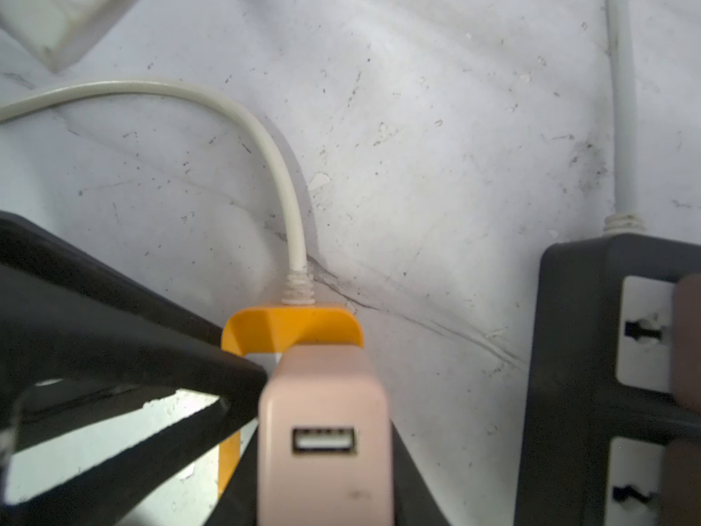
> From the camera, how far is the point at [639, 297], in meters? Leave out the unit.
0.114
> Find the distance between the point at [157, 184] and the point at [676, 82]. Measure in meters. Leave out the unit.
0.244
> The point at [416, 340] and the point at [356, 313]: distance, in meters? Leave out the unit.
0.028
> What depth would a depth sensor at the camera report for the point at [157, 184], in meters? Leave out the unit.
0.134
